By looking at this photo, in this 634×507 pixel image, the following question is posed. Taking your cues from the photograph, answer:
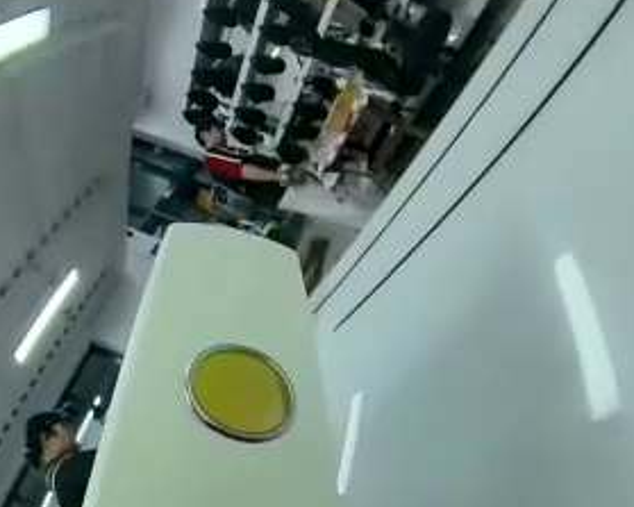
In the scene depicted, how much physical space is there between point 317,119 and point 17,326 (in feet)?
11.342

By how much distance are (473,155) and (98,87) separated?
3.933 metres

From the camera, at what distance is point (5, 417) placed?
8.591ft

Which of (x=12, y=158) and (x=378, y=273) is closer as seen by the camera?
(x=378, y=273)

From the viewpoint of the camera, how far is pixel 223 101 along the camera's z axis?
2932mm

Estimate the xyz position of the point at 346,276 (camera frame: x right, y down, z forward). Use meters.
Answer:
(0.035, 0.026, 0.423)

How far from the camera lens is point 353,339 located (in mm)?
318

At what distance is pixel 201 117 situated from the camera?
9.344 ft

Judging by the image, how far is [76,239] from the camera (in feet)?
11.424

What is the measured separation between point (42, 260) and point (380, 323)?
3.792 m

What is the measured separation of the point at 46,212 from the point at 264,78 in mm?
2357

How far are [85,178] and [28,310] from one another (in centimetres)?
161.9

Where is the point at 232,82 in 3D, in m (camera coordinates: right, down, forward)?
(-0.594, -1.401, 2.790)

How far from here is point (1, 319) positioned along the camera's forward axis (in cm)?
222.0

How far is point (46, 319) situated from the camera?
2.665m

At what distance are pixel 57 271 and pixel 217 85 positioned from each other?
2.617 meters

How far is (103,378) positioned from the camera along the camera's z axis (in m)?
3.946

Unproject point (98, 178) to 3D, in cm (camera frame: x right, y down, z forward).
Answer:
(-251.2, -106.8, 374.0)

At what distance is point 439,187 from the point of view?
304mm
